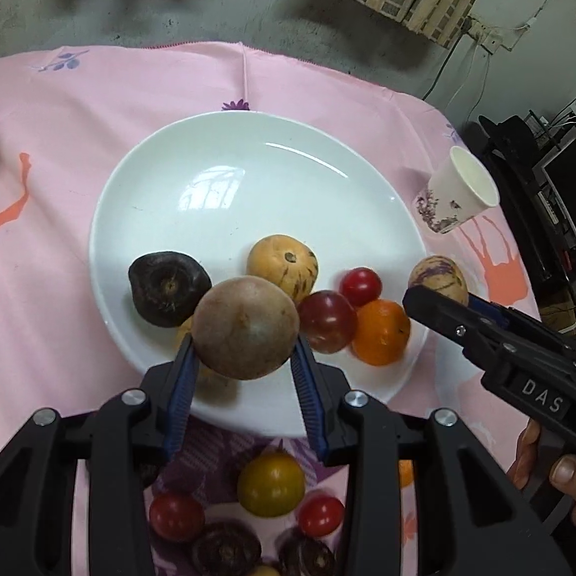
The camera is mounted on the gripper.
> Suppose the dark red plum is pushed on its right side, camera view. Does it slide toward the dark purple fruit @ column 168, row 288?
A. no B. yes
B. yes
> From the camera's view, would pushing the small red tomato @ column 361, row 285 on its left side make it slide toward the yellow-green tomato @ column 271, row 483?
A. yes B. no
B. no
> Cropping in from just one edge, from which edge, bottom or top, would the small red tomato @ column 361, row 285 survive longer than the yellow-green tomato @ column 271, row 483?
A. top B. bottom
B. bottom
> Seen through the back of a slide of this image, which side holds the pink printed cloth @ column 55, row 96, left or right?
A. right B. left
A. right
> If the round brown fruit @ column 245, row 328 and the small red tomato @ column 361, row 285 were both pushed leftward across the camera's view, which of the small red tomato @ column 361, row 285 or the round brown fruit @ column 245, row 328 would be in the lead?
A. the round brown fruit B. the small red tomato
A. the round brown fruit
